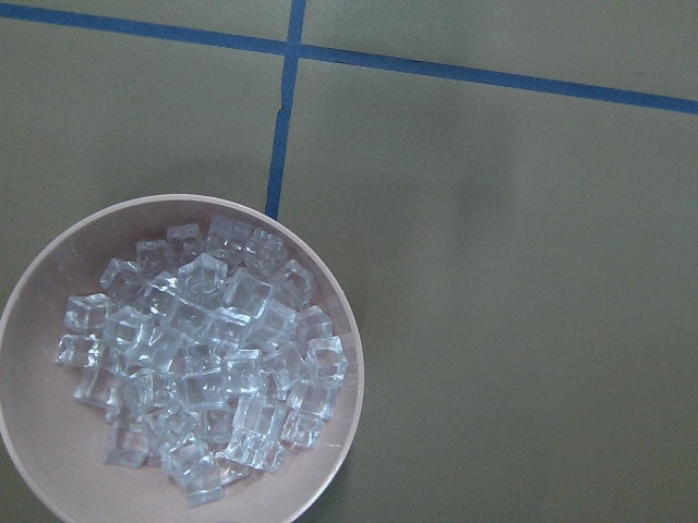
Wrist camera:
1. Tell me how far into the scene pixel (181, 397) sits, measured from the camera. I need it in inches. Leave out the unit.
12.5
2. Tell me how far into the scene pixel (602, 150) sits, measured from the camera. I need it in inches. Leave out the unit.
15.1
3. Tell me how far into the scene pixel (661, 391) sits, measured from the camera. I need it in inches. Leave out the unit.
15.3
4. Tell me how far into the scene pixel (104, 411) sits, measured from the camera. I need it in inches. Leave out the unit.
13.1
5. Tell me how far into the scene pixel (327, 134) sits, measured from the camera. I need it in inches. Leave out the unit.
14.8
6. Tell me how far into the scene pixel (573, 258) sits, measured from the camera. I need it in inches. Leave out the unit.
15.1
